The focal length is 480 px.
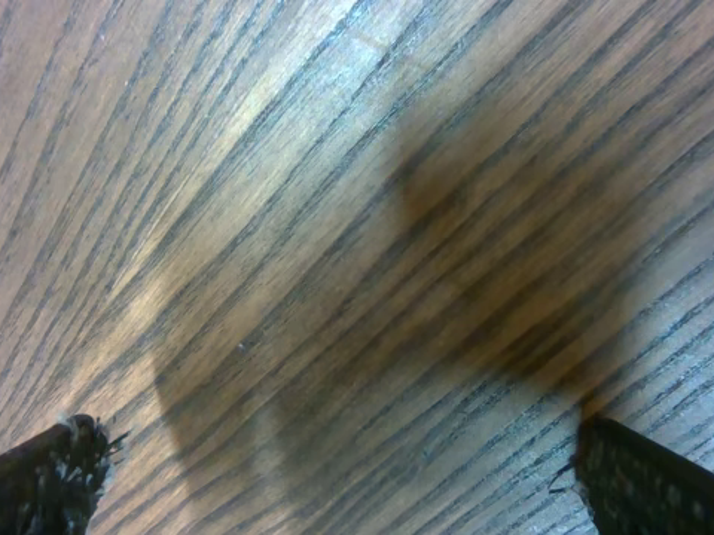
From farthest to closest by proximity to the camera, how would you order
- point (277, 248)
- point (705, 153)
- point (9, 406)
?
point (9, 406) > point (277, 248) > point (705, 153)

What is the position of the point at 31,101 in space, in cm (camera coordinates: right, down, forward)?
(-7.1, -3.6, 10.3)

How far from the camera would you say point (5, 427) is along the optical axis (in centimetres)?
13.1

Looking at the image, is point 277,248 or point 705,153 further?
point 277,248

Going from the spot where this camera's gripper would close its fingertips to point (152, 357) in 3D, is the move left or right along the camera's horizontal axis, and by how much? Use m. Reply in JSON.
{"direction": "left", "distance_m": 0.048}

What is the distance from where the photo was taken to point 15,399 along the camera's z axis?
128mm

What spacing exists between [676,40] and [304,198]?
68 mm

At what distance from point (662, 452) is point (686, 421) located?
0.069ft

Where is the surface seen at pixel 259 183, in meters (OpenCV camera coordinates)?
(-0.020, -0.017, 0.097)

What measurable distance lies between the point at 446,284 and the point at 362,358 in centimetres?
2.5

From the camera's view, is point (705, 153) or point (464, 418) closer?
point (705, 153)

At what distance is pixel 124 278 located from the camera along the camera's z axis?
0.361 ft

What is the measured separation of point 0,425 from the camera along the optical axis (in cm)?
13.2

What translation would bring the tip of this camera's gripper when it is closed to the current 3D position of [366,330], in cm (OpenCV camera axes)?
(0.3, -2.1, 0.6)

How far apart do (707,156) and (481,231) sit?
0.04 metres

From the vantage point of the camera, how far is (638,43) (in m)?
0.08

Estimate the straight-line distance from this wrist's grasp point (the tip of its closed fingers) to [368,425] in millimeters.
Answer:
13

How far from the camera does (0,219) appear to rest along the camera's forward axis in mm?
113

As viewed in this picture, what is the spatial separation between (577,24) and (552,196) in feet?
0.09

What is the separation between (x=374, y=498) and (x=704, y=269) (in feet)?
0.27

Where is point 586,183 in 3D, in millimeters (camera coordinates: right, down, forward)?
(40, -15, 85)

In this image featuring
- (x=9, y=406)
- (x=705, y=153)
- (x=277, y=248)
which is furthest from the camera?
(x=9, y=406)

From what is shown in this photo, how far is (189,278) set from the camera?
107 mm

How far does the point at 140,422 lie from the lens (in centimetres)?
12.1

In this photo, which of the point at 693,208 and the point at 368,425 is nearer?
the point at 693,208

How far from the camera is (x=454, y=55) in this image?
0.08 meters

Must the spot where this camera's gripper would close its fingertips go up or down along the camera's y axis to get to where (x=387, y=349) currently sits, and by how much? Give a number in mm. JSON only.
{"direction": "up", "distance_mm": 17}
